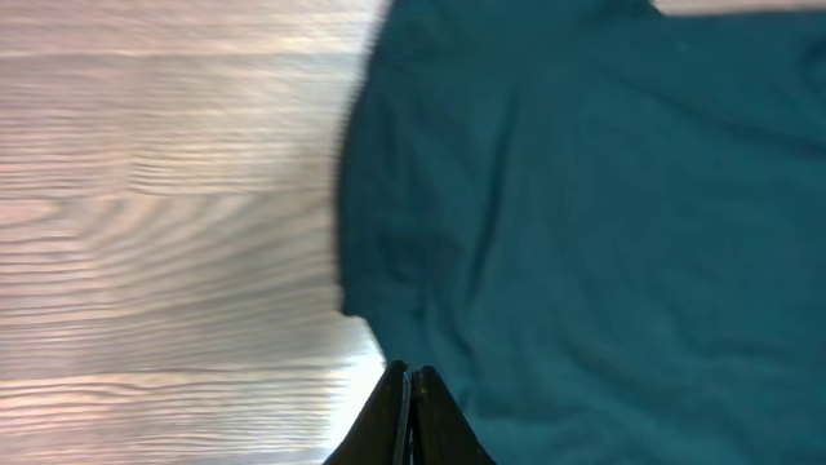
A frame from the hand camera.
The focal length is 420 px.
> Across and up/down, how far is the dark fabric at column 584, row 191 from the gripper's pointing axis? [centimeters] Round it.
Right by 12 cm; down by 3 cm
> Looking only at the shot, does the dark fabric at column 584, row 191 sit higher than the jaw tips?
Yes
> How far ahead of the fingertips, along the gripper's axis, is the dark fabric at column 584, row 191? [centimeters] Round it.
22 cm
